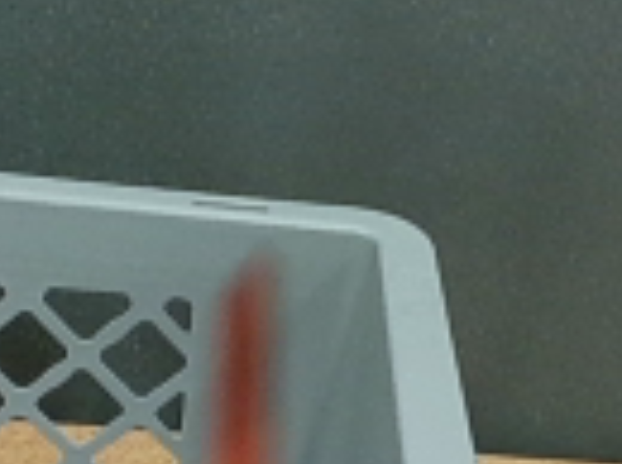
Which of pixel column 78, row 217 and pixel column 394, row 212 is at the front, depth-wise?
Pixel column 78, row 217.
In terms of distance to the camera, which is greater: pixel column 456, row 11 or pixel column 370, row 232?
Pixel column 456, row 11.
Range to pixel column 490, row 375 (centimetres)?
60.6 cm.
Depth of pixel column 131, row 169 from the viewer (centimetres)?
56.4 cm.
Determine the distance from pixel column 394, row 212 to pixel column 131, row 169. (in centimetres)
10.4 cm.
What is the distance between the camera and pixel column 394, row 40 (centimetres)?
54.7 cm.
What is the true 3D distance from pixel column 490, row 375 to pixel column 78, row 217 (centimetres)?
25.5 cm.
